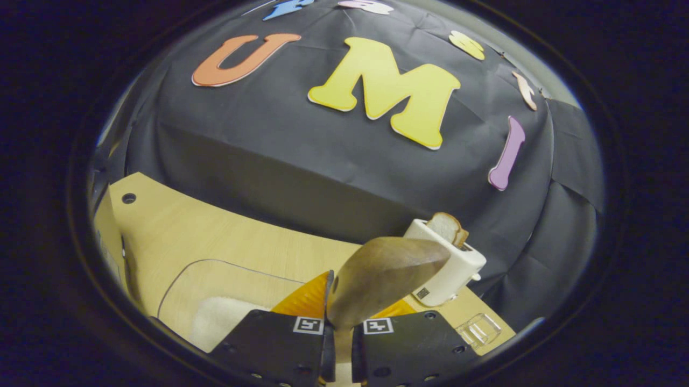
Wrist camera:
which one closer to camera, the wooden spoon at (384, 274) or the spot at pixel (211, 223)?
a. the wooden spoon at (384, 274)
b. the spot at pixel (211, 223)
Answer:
a.
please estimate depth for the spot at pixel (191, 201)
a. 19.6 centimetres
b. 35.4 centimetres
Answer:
b.
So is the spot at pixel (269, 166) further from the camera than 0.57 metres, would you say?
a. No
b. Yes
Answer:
a.
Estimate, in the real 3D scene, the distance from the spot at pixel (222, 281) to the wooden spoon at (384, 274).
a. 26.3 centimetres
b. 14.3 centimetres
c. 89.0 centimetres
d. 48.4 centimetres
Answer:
a.
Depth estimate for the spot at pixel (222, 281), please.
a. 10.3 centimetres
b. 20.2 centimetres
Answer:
b.
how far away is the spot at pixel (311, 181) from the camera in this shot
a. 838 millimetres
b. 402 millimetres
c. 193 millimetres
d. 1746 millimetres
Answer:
b.
